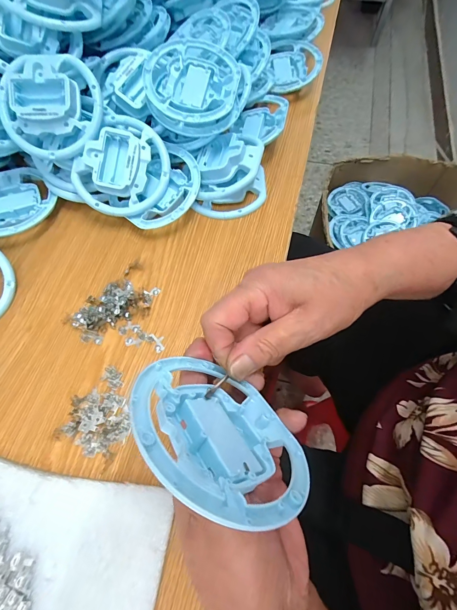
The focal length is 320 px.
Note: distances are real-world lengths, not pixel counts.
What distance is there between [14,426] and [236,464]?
0.214 metres

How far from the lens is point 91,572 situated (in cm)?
21.2

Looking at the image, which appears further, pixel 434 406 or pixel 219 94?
pixel 219 94

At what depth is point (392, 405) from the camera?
0.305 meters

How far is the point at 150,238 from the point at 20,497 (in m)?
0.256

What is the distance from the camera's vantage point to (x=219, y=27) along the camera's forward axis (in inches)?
15.82

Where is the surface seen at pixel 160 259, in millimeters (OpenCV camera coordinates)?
(-73, -48, 339)

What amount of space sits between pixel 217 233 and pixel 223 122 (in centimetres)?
11.8

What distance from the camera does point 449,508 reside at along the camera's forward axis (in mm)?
208

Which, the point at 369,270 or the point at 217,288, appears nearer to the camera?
the point at 369,270

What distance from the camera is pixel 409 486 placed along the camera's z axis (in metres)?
0.249

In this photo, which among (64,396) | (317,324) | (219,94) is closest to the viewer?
(317,324)

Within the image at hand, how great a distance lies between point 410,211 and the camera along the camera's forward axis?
78.5 centimetres

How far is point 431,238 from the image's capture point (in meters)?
0.238

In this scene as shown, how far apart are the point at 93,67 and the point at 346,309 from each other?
38.9 centimetres

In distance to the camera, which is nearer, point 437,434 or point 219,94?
point 437,434

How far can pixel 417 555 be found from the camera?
21.1 cm

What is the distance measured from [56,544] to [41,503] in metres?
0.031

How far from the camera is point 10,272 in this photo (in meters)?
0.325

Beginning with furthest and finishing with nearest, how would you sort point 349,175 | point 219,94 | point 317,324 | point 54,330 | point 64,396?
point 349,175 → point 219,94 → point 54,330 → point 64,396 → point 317,324

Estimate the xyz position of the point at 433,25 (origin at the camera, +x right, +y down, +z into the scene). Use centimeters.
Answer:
(105.0, -142.6, 162.1)

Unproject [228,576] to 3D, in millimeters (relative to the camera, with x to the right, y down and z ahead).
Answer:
(0, 130, 152)

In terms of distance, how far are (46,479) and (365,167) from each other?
958mm
